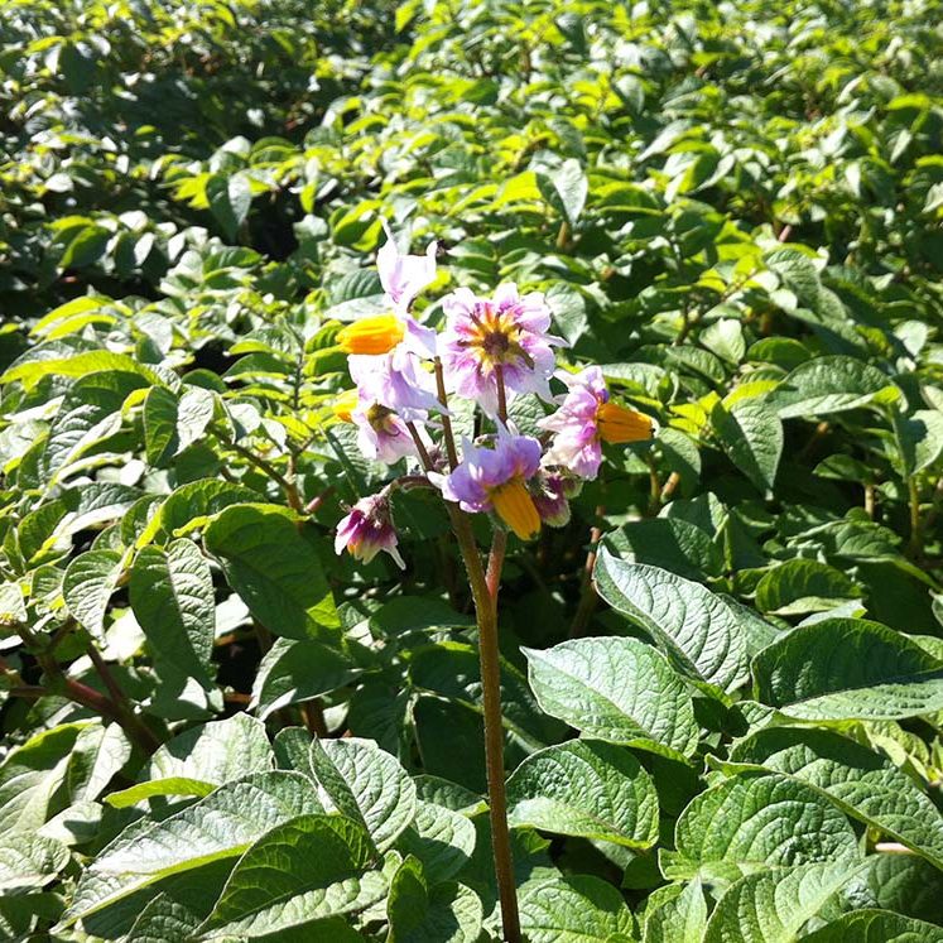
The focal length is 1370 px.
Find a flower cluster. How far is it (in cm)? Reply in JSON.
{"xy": [484, 378], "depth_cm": 19.9}
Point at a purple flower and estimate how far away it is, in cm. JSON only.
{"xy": [399, 299], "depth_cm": 19.7}
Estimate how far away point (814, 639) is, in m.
0.221
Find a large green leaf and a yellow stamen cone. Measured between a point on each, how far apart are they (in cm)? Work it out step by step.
Large green leaf: pixel (193, 837), depth ≈ 19.6 cm
Yellow stamen cone: pixel (371, 335), depth ≈ 19.3 cm
Difference across the image ≈ 7.6 cm
Depth difference = 19.6 - 19.3 = 0.3 cm
Distance = √(difference across the image² + depth difference²) = √(7.6² + 0.3²) = 7.6 cm
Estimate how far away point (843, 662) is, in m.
0.220
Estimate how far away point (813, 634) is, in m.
0.221
